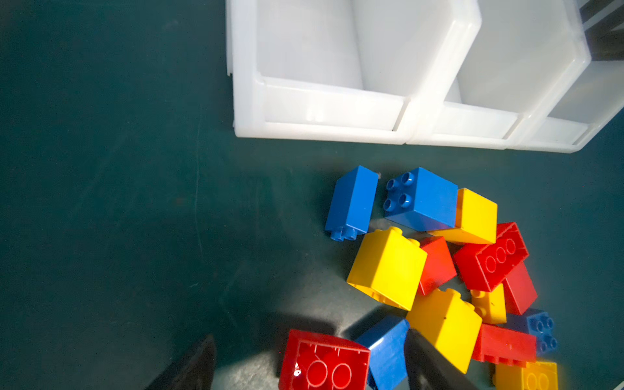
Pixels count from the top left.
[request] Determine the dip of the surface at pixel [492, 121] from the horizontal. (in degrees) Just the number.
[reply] 35
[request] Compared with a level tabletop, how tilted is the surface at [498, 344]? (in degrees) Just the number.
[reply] 2
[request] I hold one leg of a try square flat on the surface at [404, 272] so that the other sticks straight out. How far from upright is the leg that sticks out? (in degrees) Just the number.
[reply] 2
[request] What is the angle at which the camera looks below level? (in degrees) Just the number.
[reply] 67
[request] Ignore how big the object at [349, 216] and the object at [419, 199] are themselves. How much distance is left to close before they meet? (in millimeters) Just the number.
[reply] 26
